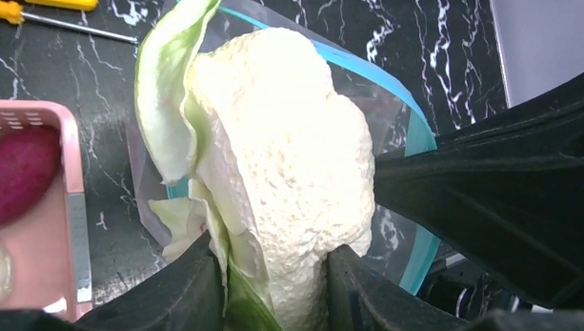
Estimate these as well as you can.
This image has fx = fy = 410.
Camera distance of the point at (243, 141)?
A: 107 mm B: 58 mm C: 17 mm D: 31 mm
A: 107 mm
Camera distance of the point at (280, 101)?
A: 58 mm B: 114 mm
B: 114 mm
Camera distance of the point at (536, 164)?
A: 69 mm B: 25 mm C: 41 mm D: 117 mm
D: 117 mm
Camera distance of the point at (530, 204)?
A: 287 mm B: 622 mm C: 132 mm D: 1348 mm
C: 132 mm
